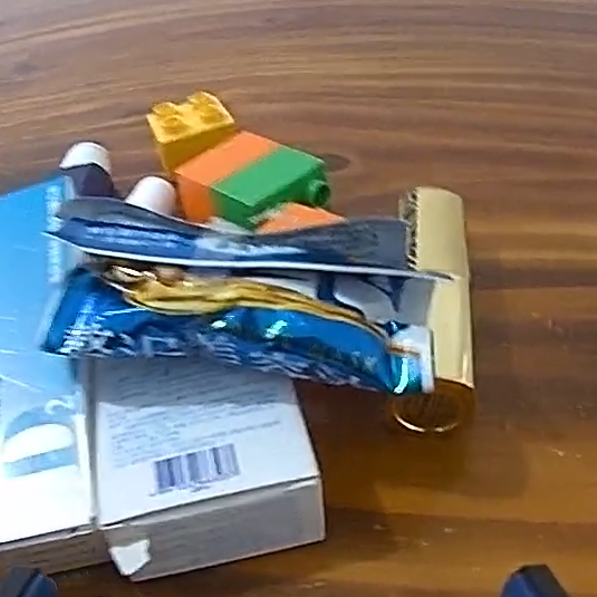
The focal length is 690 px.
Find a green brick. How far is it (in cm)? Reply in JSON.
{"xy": [280, 177], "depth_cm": 19.8}
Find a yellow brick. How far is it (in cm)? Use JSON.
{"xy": [188, 127], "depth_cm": 25.7}
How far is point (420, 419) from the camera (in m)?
0.167
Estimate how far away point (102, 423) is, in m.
0.146
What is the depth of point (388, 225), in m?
0.149
